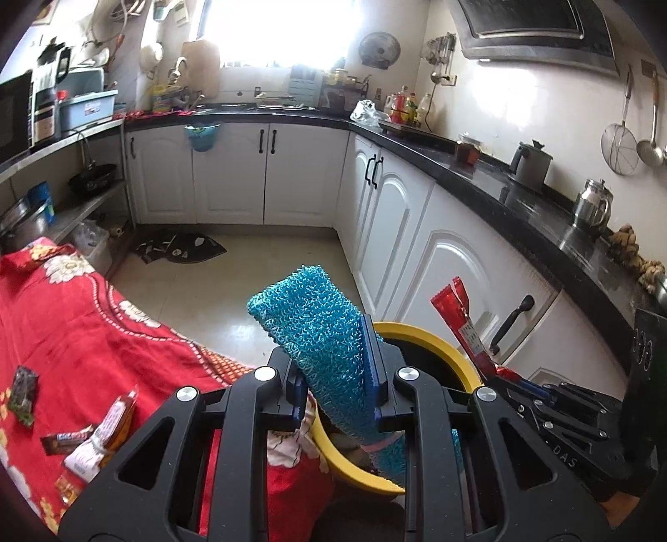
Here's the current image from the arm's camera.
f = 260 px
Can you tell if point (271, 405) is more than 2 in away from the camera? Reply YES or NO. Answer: YES.
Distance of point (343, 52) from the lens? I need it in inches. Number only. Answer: 53.7
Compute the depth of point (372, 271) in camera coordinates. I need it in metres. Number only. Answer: 0.968
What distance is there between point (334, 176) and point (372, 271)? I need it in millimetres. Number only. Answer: 654
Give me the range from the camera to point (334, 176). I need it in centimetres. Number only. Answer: 135.5
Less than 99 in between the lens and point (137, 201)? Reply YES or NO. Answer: YES.
